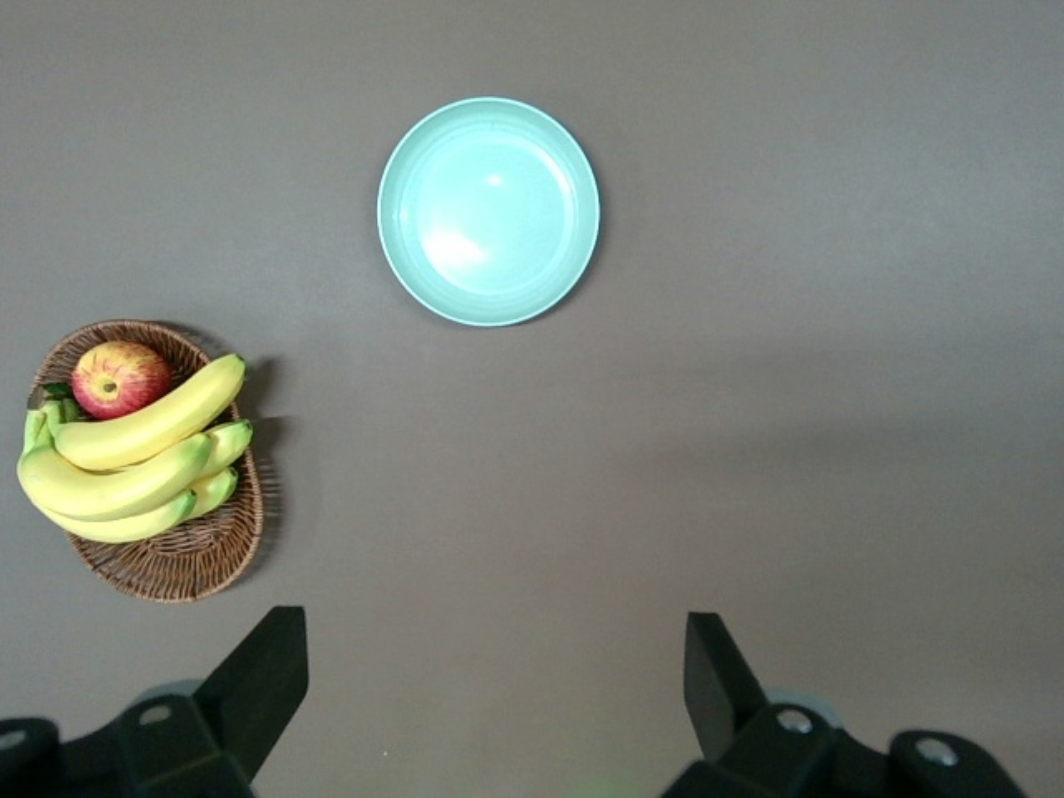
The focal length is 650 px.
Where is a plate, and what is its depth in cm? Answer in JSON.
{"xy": [489, 211], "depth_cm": 59.0}
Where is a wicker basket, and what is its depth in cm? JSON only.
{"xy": [193, 561], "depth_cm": 64.7}
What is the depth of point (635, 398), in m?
0.62
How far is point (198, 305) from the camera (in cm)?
61.7
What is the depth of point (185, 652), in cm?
67.8
